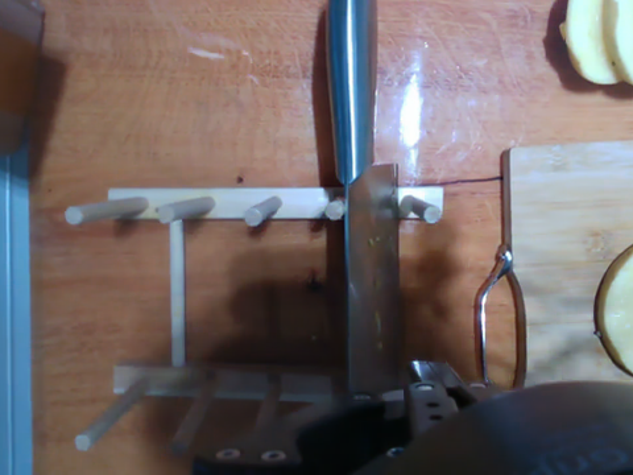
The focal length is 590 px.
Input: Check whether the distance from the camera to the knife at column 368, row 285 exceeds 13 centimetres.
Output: Yes
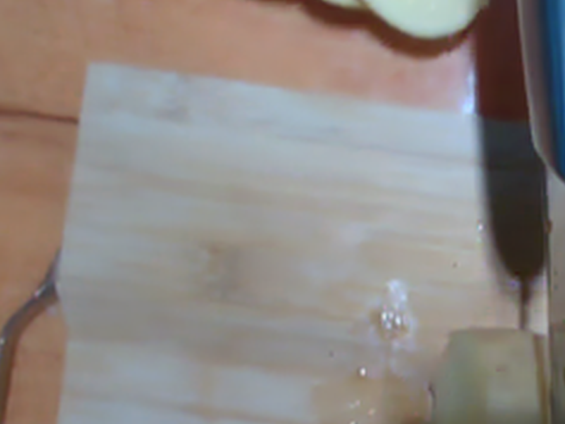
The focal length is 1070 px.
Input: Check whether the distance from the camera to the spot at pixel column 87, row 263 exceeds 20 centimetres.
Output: Yes
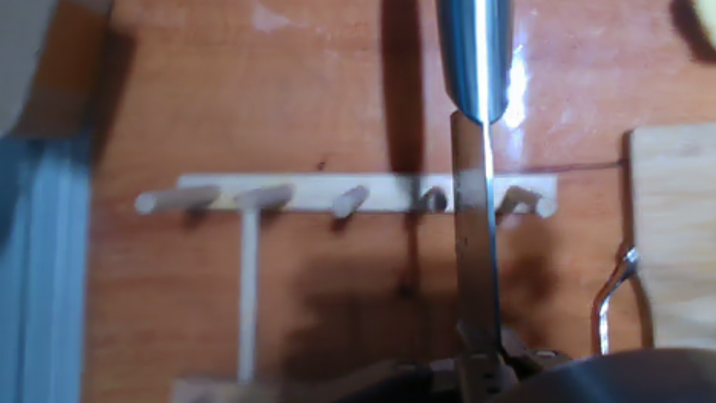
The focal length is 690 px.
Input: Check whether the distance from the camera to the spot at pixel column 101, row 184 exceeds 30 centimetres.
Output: Yes
